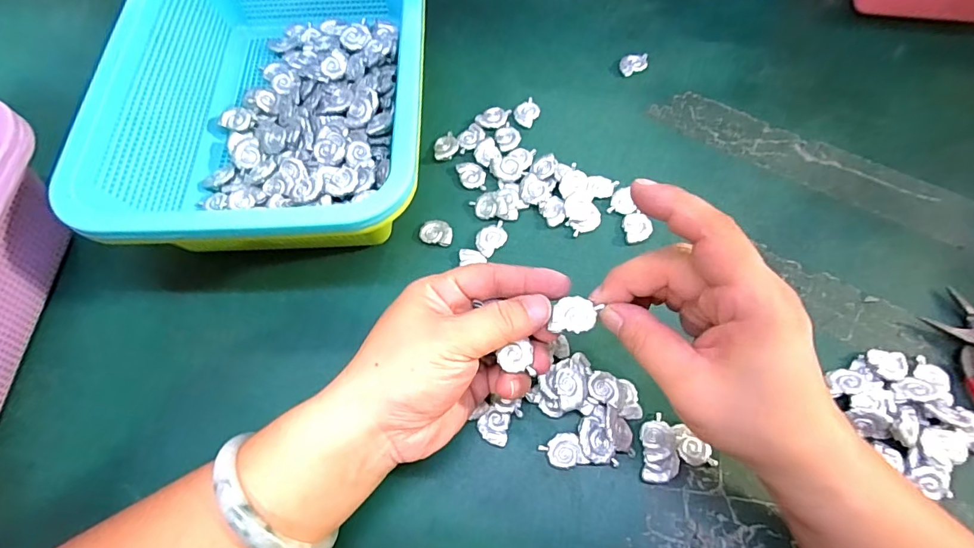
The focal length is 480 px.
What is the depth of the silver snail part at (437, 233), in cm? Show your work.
Opposite edges: (418, 233), (453, 233)
True size ≈ 2.4 cm
Size in the image = 453 - 418 = 35 px
Depth = focal length · true size / size in the image = 480 · 2.4 / 35 = 32.9 cm
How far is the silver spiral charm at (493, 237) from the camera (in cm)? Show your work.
Opposite edges: (476, 247), (502, 223)
True size ≈ 2.5 cm
Size in the image = √((502 - 476)² + (247 - 223)²) = 35 px
Depth = focal length · true size / size in the image = 480 · 2.5 / 35 = 34.3 cm
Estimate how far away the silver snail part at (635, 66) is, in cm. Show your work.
Opposite edges: (618, 69), (648, 57)
True size ≈ 2.7 cm
Size in the image = √((648 - 618)² + (69 - 57)²) = 32 px
Depth = focal length · true size / size in the image = 480 · 2.7 / 32 = 40.5 cm
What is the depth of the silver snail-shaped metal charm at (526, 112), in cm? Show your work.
Opposite edges: (516, 123), (537, 105)
True size ≈ 2.2 cm
Size in the image = √((537 - 516)² + (123 - 105)²) = 28 px
Depth = focal length · true size / size in the image = 480 · 2.2 / 28 = 37.7 cm
